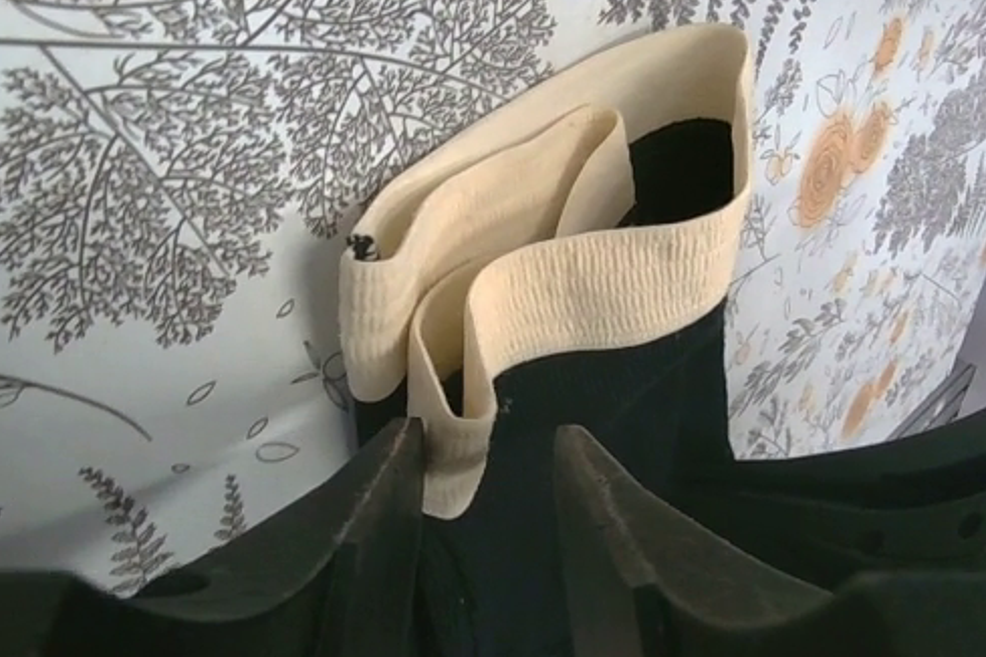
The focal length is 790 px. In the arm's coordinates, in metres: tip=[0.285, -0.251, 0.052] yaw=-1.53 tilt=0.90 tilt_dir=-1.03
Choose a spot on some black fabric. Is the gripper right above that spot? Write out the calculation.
Black fabric: pixel (490, 627)
Where the gripper would land: (416, 401)
Gap right in the image ≈ 0.027 m
Gap up in the image ≈ -0.091 m
Image right, in the arm's axes = (cos(yaw), sin(yaw)) = (cos(-1.53), sin(-1.53)) = (0.041, -0.999)
Image up, in the arm's axes = (-sin(yaw), cos(yaw)) = (0.999, 0.041)
Move = gap right * image right + gap up * image up = 0.027 * (0.041, -0.999) + (-0.091) * (0.999, 0.041) = (-0.090, -0.031) m
New position = tip + move = (0.285, -0.251) + (-0.090, -0.031) = (0.195, -0.282) m
Length of the move = sqrt((-0.090)^2 + (-0.031)^2) = 0.095 m
Lined up (within 0.02 m)? 0.095 >= 0.02, so no
